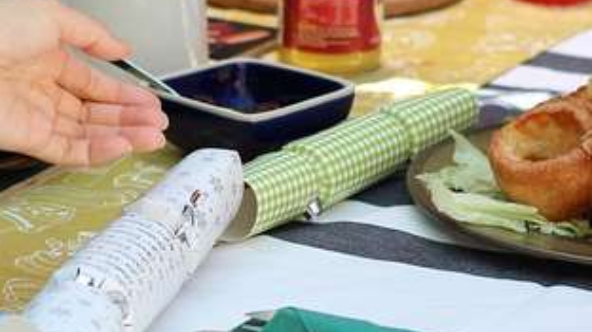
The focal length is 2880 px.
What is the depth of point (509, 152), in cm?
164.7
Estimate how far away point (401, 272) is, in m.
1.59
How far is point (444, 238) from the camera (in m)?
1.64
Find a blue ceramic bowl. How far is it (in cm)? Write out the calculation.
Location: (251, 105)
Endpoints: (166, 110), (351, 99)
Span in pixels = √((351 − 166)² + (110 − 99)²) = 185 px
Real span ≈ 11.4 cm
Distance from the camera = focal length × real span / span in pixels = 2880 × 11.4 / 185 = 177.5 cm
